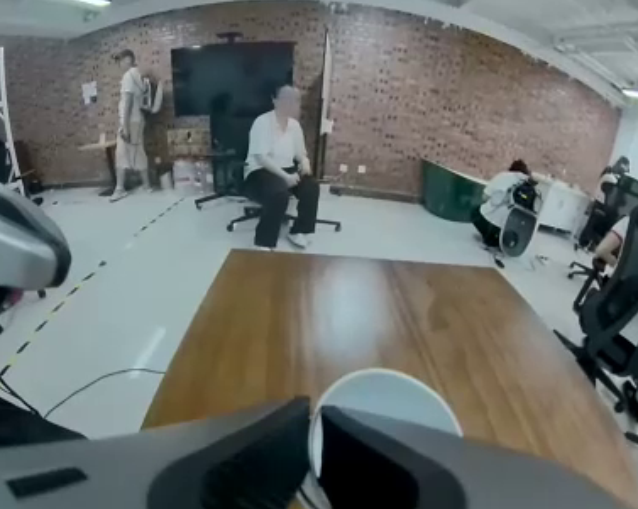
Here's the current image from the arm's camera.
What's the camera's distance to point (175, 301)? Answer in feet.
4.6 ft.
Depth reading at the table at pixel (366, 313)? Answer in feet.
1.2 ft.
